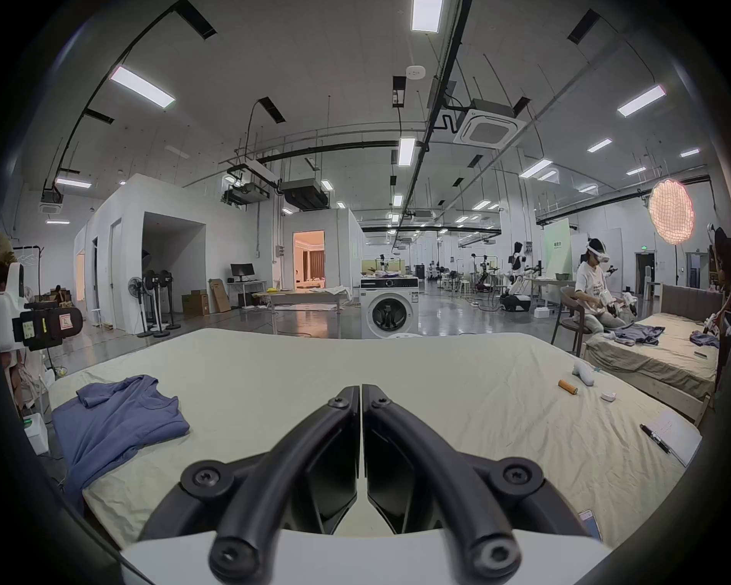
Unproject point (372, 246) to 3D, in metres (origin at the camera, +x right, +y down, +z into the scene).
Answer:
(0.254, -1.783, 8.361)

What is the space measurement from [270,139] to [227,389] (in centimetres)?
718.5

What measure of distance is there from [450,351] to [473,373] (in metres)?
0.219

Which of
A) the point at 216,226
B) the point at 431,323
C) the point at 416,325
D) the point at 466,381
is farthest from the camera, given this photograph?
the point at 216,226

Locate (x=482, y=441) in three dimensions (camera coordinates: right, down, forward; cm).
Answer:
(23.8, 30.3, 33.5)

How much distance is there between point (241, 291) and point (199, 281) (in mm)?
1395

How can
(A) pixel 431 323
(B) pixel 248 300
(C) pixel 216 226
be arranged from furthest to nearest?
(B) pixel 248 300
(C) pixel 216 226
(A) pixel 431 323

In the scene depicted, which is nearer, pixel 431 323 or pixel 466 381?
pixel 466 381

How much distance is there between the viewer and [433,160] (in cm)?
718.0

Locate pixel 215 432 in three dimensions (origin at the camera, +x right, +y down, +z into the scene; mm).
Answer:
(-339, 316, 350)

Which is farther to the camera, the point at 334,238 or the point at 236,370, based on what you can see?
the point at 334,238

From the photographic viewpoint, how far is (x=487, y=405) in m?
0.456

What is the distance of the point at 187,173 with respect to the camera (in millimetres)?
5786

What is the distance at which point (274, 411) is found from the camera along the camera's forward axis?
0.473 meters

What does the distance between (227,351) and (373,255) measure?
305.78 inches

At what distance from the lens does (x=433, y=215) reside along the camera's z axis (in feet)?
26.716

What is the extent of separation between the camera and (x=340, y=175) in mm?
8427

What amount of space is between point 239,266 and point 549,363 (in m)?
6.655

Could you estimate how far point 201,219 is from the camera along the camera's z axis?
4.346 meters

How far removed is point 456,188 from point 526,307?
6.627m

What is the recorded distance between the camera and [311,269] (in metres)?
7.471

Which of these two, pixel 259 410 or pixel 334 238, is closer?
pixel 259 410

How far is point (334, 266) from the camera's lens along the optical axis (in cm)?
721.4
